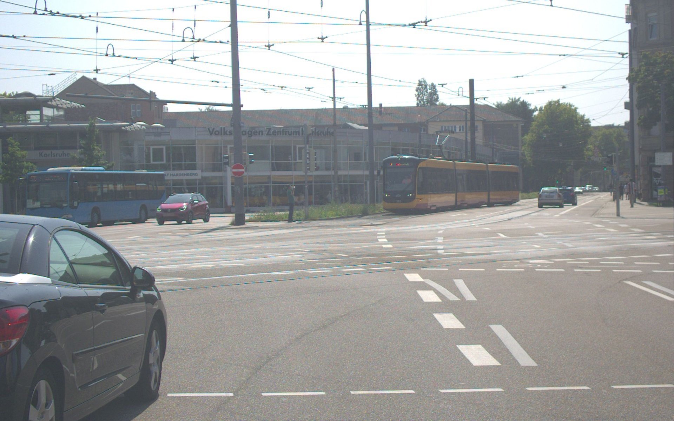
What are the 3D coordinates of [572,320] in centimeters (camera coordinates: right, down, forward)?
(289, 138, 1466)

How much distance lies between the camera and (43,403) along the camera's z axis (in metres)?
6.27

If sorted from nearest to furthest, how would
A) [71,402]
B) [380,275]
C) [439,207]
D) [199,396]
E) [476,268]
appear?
[71,402], [199,396], [380,275], [476,268], [439,207]

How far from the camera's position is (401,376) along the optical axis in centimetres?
1043

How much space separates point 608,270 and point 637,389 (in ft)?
41.0

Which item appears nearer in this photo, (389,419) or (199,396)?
(389,419)

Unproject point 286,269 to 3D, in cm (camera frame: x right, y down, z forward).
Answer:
(-92, 118, 2267)

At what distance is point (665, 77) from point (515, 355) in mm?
71140

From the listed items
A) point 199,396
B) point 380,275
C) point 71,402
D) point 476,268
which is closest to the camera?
point 71,402

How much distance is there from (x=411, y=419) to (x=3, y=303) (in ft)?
11.4

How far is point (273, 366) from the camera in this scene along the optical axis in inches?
436

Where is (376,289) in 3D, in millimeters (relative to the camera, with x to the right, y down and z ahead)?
(632, 1253, 18180)

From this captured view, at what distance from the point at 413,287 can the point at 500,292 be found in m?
1.37

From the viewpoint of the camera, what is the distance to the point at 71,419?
274 inches

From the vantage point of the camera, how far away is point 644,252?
26503 millimetres

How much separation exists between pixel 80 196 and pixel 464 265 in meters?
38.7

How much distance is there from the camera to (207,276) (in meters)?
21.0

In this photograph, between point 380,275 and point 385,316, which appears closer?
point 385,316

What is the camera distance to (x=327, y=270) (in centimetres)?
2207

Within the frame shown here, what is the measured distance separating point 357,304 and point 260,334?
3.20 metres

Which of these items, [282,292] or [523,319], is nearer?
[523,319]

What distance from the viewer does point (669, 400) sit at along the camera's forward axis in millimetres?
9204

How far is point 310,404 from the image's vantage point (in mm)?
8954
